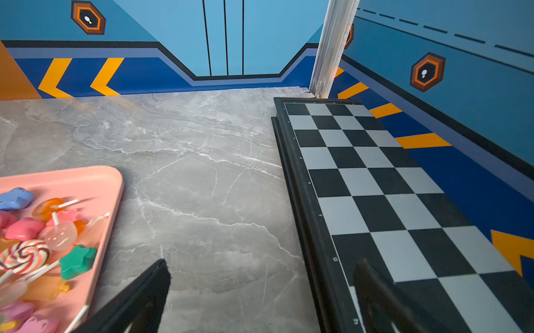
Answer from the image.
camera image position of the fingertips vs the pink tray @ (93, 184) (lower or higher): Lower
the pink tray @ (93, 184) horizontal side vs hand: Left
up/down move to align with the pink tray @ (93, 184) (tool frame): Down 2.8 cm
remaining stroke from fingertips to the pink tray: 11.6 cm
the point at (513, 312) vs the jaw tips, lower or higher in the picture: Lower
